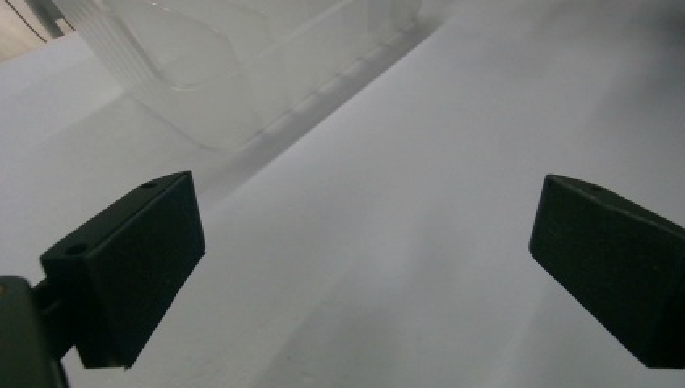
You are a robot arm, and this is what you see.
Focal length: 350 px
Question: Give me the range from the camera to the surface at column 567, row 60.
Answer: It's roughly 24.9 cm from the lens.

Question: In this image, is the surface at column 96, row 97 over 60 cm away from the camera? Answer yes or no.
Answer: no

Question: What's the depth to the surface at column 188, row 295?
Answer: Roughly 15.3 cm from the viewpoint.

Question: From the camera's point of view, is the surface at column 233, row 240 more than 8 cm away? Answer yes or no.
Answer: yes

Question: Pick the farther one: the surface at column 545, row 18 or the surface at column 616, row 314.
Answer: The surface at column 545, row 18 is further.

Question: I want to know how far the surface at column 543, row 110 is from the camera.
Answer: That's 21.6 cm.

